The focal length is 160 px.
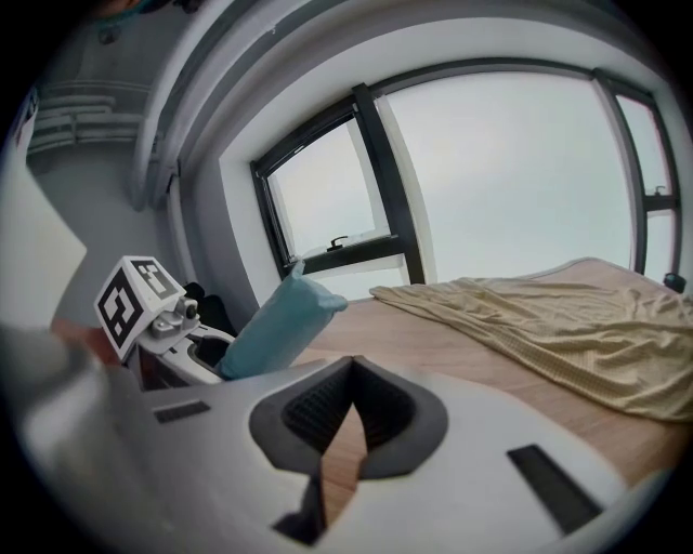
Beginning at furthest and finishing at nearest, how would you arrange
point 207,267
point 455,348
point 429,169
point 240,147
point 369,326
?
point 207,267
point 240,147
point 429,169
point 369,326
point 455,348

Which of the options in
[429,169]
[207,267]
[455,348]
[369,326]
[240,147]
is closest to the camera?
[455,348]

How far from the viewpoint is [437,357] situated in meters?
0.25

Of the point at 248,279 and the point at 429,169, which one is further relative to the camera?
the point at 248,279

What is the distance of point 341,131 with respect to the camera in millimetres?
799

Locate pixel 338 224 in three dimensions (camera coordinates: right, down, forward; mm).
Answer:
(-73, -315, 1004)

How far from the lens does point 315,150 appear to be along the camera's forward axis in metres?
0.90

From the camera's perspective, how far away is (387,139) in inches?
25.73

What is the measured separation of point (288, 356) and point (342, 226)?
3.079 feet

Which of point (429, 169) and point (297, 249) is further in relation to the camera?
point (297, 249)

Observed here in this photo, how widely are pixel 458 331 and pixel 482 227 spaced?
68.2 cm

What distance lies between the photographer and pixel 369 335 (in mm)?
390

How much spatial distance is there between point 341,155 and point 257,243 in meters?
0.80

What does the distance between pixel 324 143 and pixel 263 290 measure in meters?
1.04

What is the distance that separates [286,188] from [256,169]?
32.3 centimetres

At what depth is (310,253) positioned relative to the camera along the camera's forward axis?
1156 mm

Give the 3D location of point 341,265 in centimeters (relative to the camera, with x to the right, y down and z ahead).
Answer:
(-5.2, -5.4, 102.4)

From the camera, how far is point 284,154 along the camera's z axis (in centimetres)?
91.8

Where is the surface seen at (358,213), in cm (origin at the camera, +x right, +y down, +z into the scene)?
(5.4, -35.9, 93.1)

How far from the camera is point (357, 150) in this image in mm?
808

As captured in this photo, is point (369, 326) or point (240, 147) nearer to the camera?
point (369, 326)

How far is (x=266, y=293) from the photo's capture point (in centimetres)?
104.8

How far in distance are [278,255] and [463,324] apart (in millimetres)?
1186
